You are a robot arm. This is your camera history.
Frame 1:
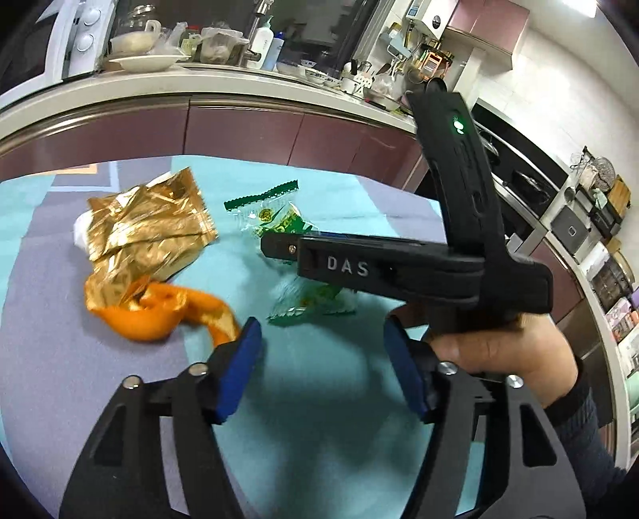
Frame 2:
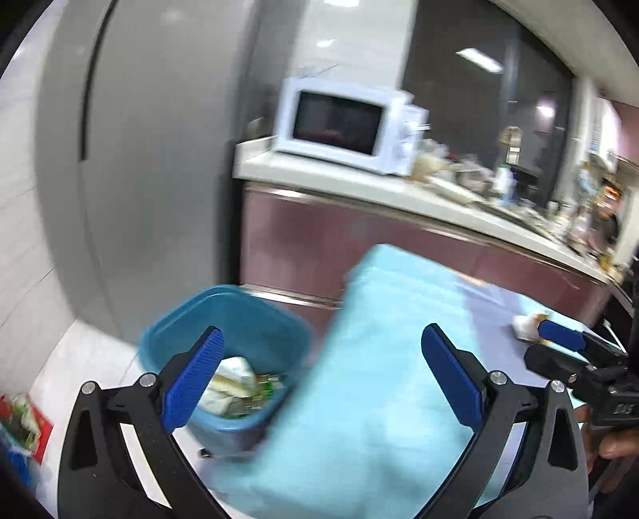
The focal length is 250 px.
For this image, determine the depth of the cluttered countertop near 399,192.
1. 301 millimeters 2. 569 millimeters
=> 2. 569 millimeters
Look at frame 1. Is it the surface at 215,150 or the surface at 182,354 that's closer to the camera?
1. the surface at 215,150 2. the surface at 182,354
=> 2. the surface at 182,354
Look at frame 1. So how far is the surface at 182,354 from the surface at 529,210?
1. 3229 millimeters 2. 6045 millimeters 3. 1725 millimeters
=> 3. 1725 millimeters
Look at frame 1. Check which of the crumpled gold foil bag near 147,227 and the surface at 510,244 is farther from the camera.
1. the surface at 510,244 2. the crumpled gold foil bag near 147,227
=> 1. the surface at 510,244
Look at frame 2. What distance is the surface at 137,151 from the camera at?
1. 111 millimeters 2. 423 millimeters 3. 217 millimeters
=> 2. 423 millimeters
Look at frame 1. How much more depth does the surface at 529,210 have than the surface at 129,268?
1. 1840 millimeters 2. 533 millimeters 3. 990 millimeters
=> 3. 990 millimeters
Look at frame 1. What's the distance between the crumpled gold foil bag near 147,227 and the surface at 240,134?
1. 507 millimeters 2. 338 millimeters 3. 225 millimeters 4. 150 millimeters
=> 1. 507 millimeters
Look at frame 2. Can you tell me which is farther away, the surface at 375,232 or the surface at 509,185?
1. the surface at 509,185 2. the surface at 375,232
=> 1. the surface at 509,185
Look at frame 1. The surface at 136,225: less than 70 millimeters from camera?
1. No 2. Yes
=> 1. No
